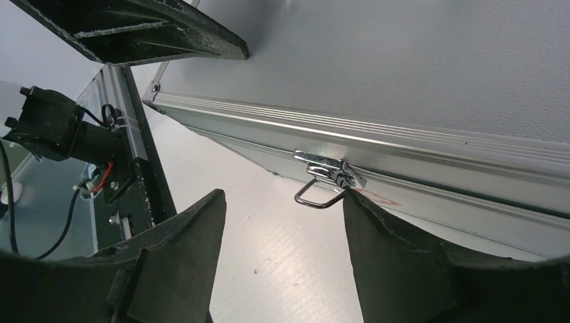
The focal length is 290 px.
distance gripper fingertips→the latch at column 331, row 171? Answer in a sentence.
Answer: The straight-line distance between the gripper tips and the latch at column 331, row 171 is 2.8 centimeters.
